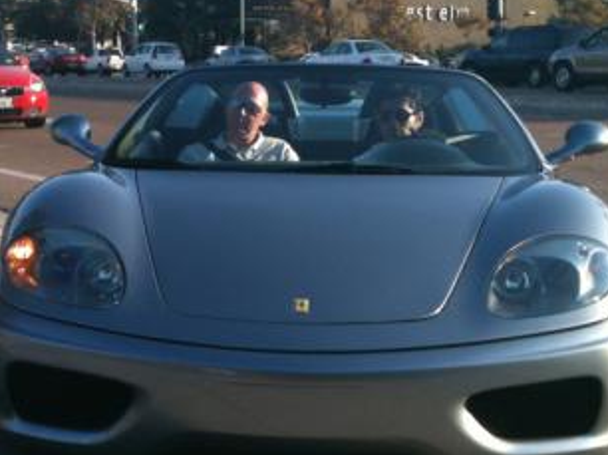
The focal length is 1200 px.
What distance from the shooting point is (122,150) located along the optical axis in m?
4.73

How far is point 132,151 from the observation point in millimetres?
4712

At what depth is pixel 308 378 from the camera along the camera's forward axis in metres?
3.20

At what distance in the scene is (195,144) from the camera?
190 inches

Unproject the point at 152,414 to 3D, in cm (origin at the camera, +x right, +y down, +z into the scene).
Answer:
(-42, 52, 333)

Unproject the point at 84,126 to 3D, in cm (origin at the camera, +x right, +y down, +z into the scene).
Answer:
(-99, -46, 539)

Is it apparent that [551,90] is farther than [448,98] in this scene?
Yes

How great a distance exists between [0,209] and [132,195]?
650cm

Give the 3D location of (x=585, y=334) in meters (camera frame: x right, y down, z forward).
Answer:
(0.81, 0.31, 3.46)

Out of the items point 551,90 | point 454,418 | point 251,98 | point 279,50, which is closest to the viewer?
point 454,418

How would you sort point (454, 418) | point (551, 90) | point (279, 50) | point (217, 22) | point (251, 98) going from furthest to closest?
point (217, 22) > point (279, 50) > point (551, 90) > point (251, 98) > point (454, 418)

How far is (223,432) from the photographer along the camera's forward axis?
3270 mm

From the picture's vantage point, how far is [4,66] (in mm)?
19957

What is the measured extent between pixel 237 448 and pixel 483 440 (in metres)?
0.68

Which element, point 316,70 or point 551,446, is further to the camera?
point 316,70

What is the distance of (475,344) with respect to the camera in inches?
131

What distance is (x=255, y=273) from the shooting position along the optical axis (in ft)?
11.5

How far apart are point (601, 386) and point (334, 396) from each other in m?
0.82

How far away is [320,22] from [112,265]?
57224 millimetres

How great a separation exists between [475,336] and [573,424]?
43 centimetres

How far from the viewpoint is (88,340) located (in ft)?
11.2

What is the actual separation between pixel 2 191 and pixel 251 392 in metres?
8.79
